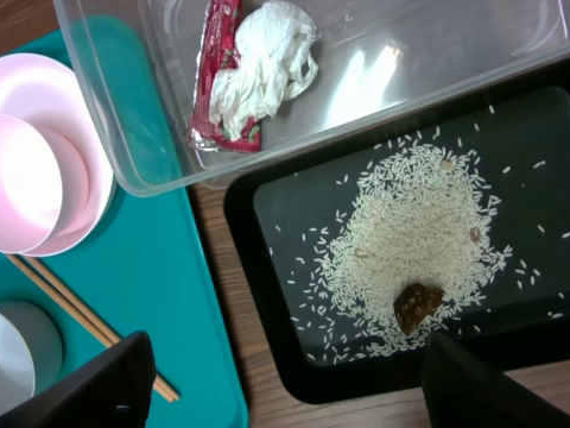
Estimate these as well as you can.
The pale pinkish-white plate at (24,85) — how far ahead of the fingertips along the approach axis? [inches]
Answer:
12.2 inches
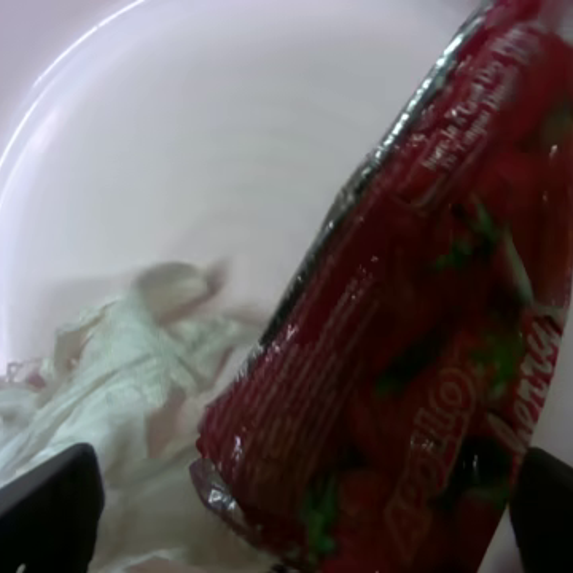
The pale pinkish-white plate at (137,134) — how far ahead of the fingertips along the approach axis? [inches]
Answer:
2.6 inches
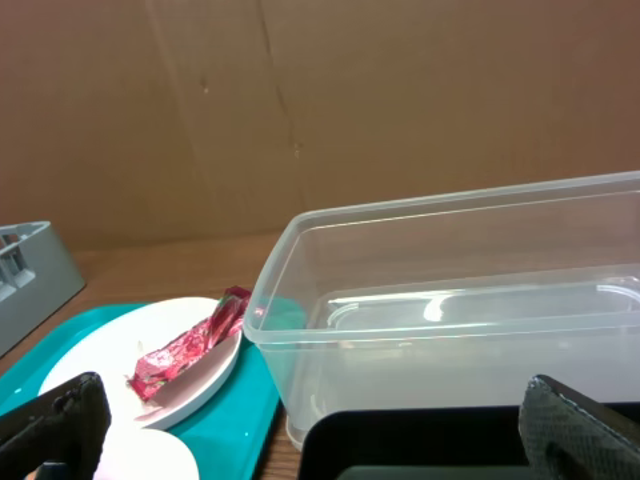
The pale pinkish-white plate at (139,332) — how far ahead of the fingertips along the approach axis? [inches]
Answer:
12.2 inches
